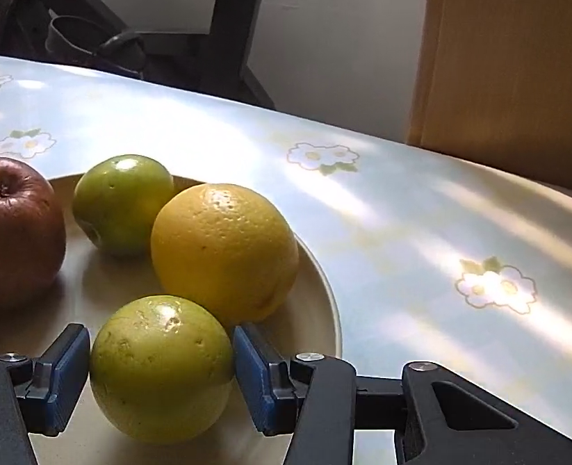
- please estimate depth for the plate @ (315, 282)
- About 8.0 inches.
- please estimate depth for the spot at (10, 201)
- About 7.2 inches.
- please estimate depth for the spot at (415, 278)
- About 9.7 inches.
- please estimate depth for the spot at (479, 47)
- About 12.5 inches.
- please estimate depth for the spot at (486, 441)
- About 2.7 inches.
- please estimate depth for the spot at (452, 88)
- About 13.5 inches.
